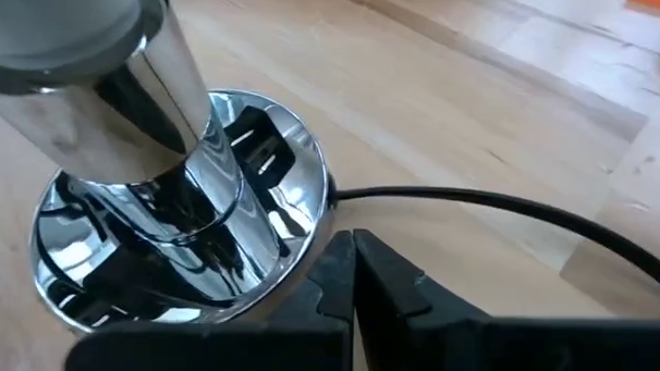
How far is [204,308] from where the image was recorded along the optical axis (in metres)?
0.108

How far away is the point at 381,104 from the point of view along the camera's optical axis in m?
0.158

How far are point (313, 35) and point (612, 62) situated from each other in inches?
5.58

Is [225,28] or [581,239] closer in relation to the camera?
[581,239]

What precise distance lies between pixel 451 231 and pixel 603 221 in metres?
0.050

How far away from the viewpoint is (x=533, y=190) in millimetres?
128

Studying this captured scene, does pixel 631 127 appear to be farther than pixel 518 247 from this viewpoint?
Yes

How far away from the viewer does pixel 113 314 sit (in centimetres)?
10.8

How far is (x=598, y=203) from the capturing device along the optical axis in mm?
123

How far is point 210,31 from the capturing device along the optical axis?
0.202 m

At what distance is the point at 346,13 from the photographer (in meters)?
0.200

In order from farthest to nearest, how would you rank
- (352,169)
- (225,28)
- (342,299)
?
(225,28)
(352,169)
(342,299)

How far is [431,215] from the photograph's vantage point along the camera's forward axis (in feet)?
0.411

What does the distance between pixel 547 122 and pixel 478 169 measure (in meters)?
0.039

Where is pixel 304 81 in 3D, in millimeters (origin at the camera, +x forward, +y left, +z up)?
(171, 12, 50)

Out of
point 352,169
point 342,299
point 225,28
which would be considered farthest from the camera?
point 225,28

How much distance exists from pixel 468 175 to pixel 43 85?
0.414 ft

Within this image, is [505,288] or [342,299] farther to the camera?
[505,288]

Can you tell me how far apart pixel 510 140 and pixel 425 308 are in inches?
4.10

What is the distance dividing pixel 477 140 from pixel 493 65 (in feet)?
0.159

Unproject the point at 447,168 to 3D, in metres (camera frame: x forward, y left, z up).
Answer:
(0.136, -0.044, 0.007)

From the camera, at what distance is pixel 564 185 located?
0.419ft

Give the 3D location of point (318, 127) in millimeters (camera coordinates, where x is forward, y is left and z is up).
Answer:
(153, 5, 25)
